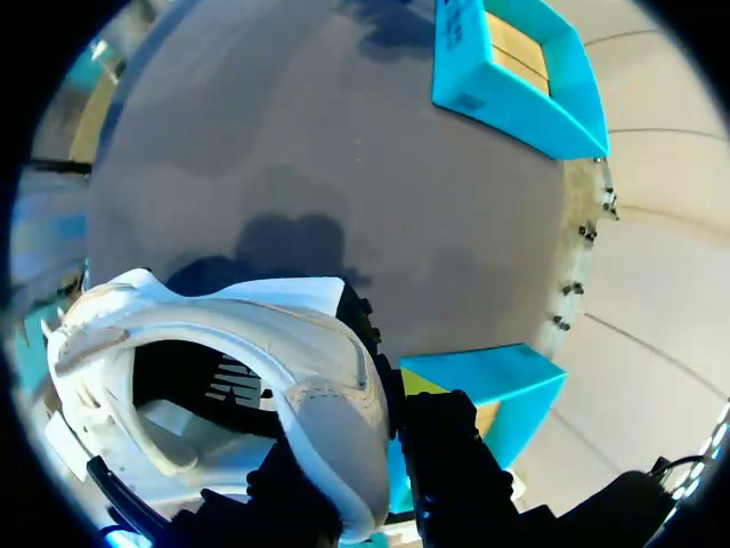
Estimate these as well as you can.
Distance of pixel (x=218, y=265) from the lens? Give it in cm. about 27.7 cm
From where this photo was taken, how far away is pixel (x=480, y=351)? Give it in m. about 0.419 m
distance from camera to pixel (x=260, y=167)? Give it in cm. about 25.9 cm
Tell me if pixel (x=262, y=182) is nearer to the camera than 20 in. yep
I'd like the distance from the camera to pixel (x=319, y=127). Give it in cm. about 26.3 cm
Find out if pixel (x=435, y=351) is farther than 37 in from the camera nope
